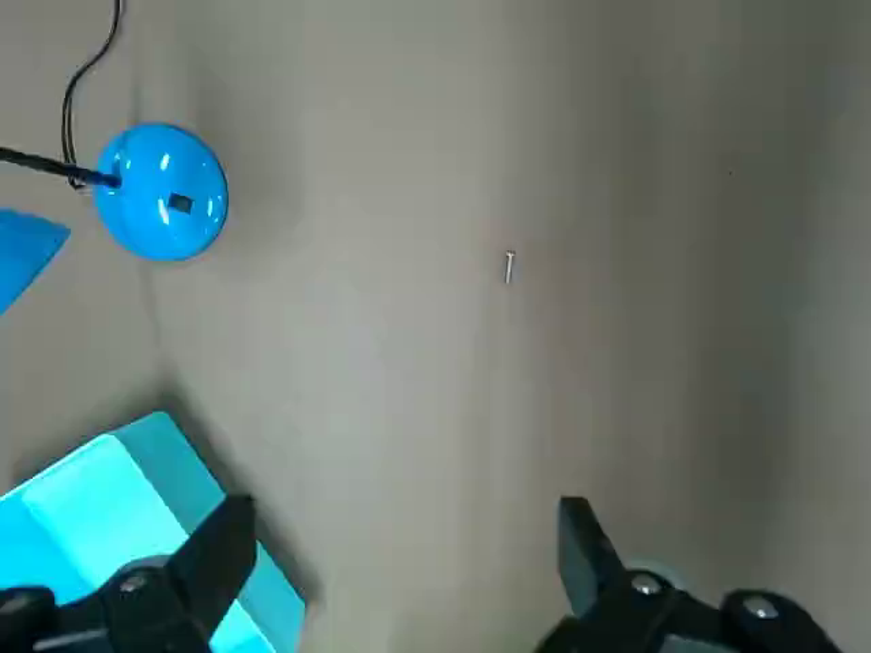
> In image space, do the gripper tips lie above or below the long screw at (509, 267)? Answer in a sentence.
The gripper tips appear below the long screw at (509, 267) in the picture.
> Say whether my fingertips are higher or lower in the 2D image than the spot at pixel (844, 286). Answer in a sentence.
In the 2D image, the fingertips appear lower than the spot at pixel (844, 286).
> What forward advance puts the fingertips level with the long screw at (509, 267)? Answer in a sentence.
Along the gripper's pointing direction, the long screw at (509, 267) lies ahead of the fingertips by 0.423 m.
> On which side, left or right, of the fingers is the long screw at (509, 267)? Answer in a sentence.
To reach the long screw at (509, 267), the hand has to go right.
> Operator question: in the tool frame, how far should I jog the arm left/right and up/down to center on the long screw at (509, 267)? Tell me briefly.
Shift 0.078 m to the right and 0.069 m up.
